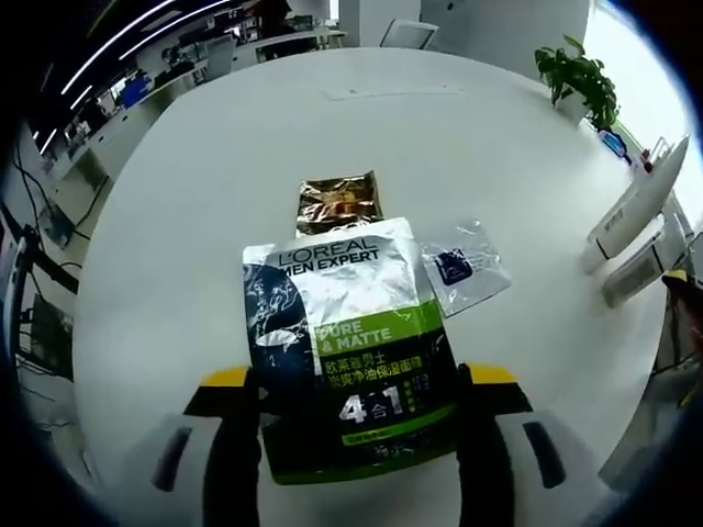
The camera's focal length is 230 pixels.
the gold sachet at x=338, y=202 width estimate: 6 cm.
depth to the white table at x=164, y=253: 16 cm.
